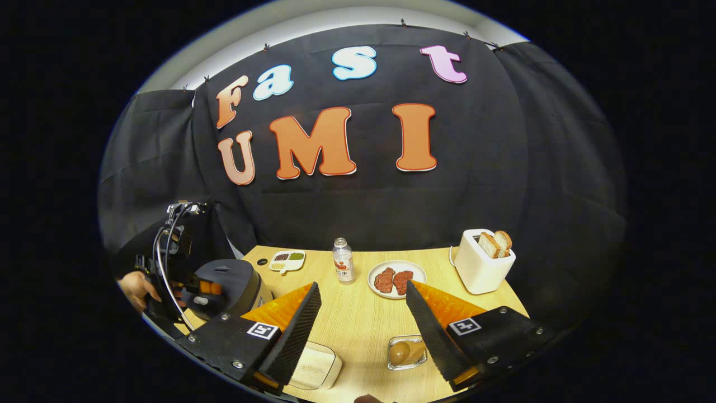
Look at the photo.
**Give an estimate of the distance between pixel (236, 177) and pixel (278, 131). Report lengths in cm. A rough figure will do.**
35 centimetres

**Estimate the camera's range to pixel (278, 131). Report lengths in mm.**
643 millimetres

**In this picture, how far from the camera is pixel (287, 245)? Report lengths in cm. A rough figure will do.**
85 centimetres

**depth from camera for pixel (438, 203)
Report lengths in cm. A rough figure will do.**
65 centimetres

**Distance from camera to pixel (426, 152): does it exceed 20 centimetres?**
Yep

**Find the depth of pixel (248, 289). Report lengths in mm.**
303 millimetres

